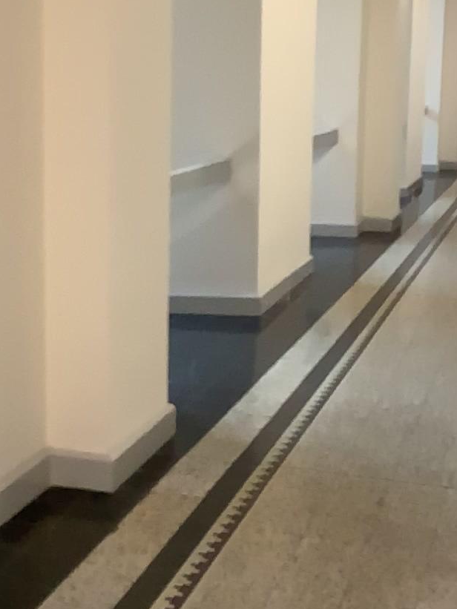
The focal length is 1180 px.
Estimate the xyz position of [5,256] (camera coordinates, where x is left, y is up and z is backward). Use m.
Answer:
(0.72, 0.16, -3.80)

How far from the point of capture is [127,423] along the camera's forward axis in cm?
452

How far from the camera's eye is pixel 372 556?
370cm

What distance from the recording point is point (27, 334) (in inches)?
157

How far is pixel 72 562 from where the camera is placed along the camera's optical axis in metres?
3.64

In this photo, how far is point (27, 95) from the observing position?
3.86 metres

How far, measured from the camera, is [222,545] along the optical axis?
378cm

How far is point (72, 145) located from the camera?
4.07m

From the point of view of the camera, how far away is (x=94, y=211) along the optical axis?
419 centimetres

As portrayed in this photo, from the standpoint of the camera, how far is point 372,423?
4.99m
